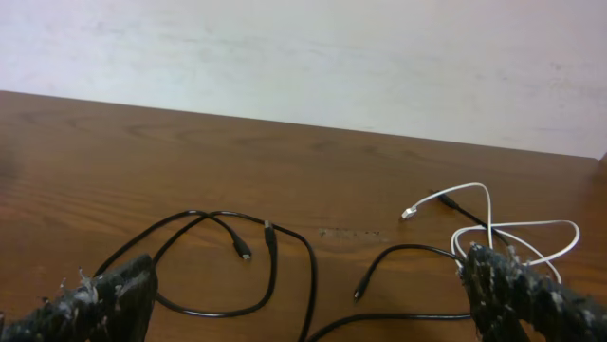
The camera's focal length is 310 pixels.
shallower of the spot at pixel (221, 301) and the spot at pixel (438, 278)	The spot at pixel (221, 301).
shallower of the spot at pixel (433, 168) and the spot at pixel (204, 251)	The spot at pixel (204, 251).
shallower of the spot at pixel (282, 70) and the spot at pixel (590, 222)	The spot at pixel (590, 222).
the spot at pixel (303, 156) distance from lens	511mm.
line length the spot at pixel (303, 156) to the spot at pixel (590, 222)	415mm.
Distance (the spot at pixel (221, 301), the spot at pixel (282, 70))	419mm.
